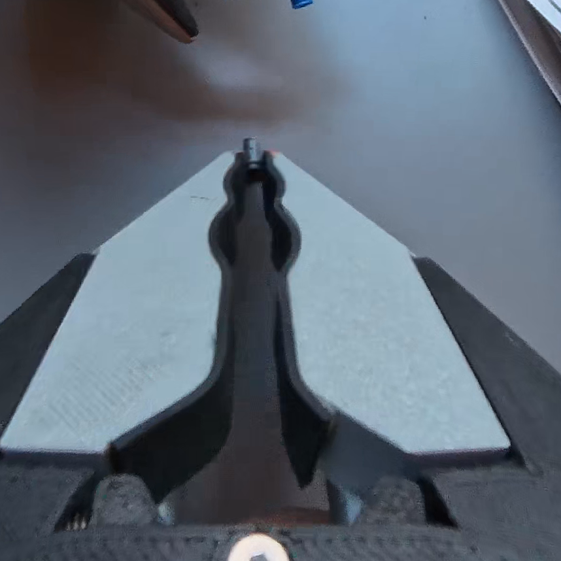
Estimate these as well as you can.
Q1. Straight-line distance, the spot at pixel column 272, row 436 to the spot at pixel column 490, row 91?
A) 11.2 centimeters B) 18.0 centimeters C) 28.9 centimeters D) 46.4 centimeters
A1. A

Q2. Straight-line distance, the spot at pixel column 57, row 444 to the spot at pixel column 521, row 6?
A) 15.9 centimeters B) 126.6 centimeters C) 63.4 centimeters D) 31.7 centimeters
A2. A

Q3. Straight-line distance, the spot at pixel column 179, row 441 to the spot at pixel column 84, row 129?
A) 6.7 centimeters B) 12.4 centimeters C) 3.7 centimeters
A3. B

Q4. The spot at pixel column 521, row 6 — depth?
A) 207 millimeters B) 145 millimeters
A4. B

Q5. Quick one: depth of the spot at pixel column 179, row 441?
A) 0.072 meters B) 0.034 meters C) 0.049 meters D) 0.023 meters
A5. A

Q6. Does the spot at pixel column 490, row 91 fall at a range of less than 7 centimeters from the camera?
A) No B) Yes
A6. A

